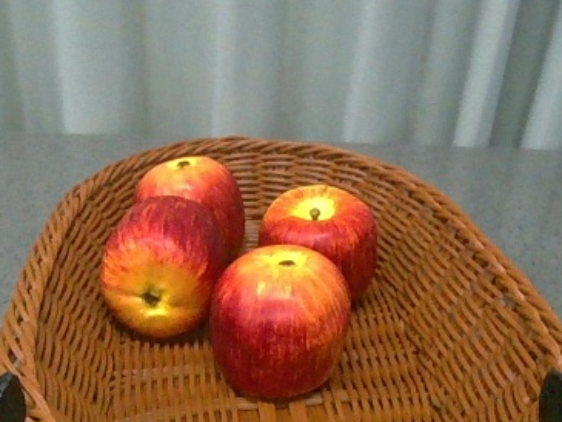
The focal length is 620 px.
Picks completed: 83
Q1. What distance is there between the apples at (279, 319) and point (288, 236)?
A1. about 0.072 m

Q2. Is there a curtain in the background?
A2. Yes, there is a pale curtain hanging in the background.

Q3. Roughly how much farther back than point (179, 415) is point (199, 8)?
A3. about 0.348 m

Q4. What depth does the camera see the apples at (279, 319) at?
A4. about 0.270 m

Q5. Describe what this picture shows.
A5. Four red and yellow apples sit together in a brown woven basket on a grey surface, with a pale curtain behind.

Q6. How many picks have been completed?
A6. 83 picks have been completed.

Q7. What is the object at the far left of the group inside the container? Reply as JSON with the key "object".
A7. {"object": "apple"}

